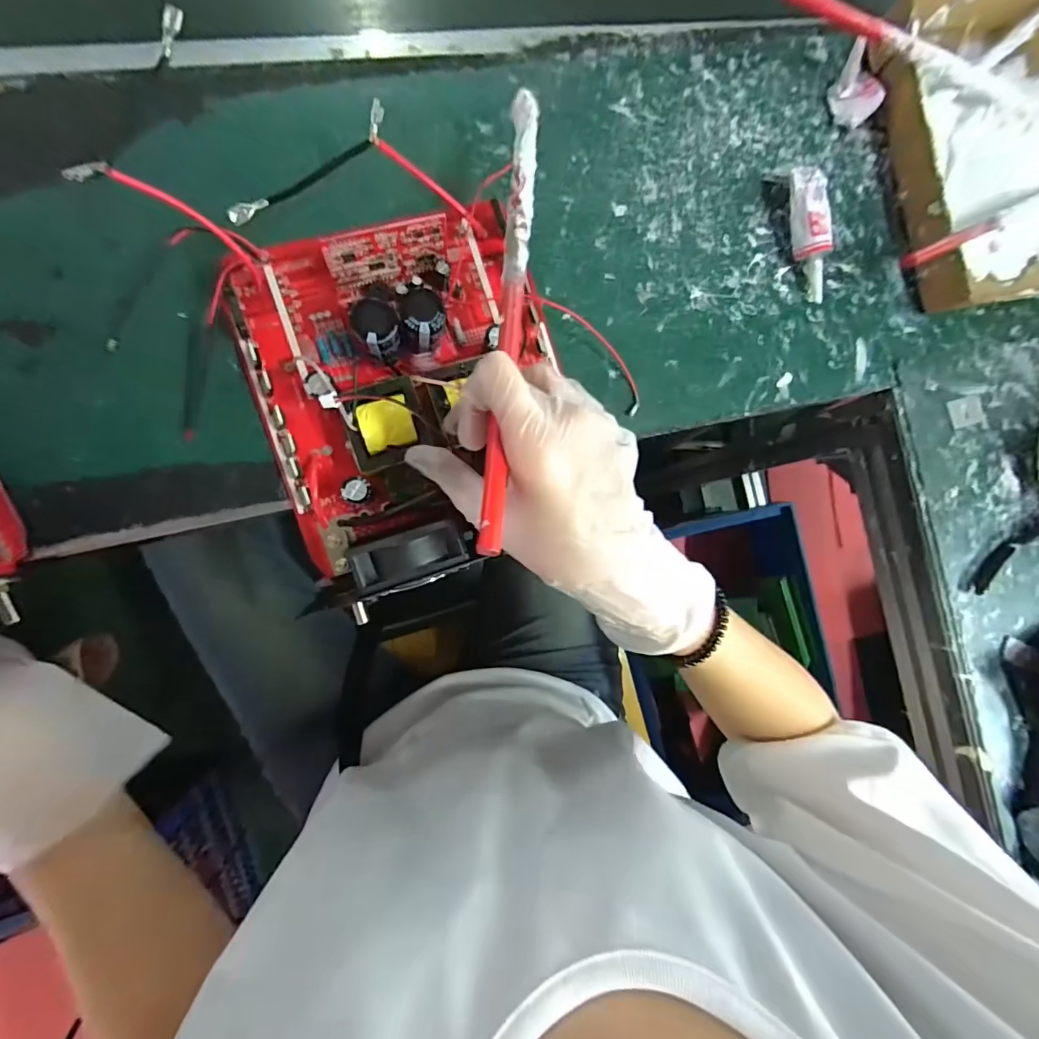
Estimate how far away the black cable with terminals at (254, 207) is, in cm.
24.6
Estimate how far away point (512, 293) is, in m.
0.22
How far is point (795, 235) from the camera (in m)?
0.33
